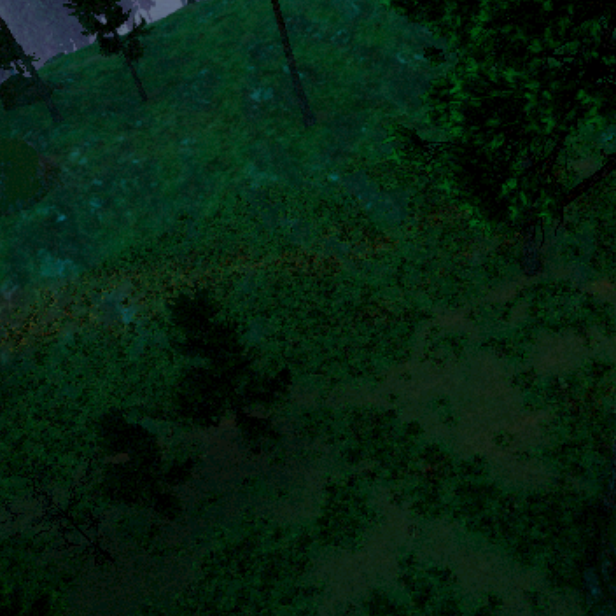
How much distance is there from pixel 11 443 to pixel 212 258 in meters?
15.8

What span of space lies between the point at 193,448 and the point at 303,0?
140 feet

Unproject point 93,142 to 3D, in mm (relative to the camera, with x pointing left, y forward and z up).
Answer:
(16578, 45227, 12497)

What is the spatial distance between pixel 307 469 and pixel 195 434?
664cm

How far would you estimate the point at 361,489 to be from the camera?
22487mm

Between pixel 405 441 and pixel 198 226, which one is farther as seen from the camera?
pixel 198 226

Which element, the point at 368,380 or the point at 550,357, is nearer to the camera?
the point at 550,357

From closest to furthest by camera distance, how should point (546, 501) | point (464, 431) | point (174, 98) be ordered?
point (546, 501)
point (464, 431)
point (174, 98)

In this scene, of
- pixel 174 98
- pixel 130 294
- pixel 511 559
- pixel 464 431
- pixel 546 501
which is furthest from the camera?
pixel 174 98

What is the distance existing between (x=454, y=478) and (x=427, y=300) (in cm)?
1136

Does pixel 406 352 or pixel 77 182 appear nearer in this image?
pixel 406 352

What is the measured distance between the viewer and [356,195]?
3746 cm

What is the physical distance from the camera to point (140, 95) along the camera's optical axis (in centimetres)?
4858

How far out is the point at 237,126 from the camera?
4403 centimetres

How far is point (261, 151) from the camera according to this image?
136 ft

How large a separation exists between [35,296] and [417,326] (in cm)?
2432

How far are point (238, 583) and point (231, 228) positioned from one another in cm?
2343

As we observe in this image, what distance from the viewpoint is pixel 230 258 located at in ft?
118

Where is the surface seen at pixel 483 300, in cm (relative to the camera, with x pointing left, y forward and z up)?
(-910, 2915, 28)

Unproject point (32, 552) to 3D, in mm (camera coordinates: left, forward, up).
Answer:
(11828, 23059, -10514)

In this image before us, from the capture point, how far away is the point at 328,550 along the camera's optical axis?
20666mm

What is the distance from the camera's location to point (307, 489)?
22992mm

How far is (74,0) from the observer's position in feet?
146
